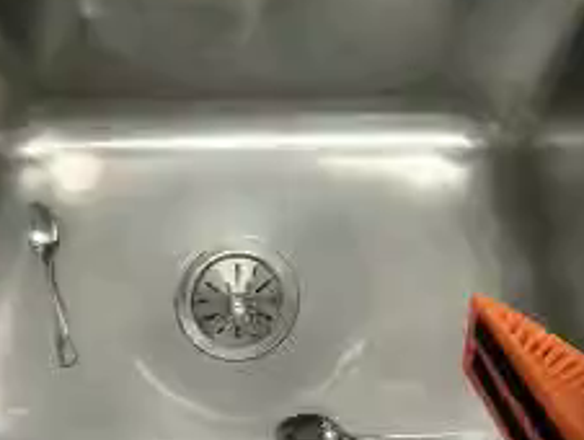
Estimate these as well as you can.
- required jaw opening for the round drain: 4in
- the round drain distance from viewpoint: 22in
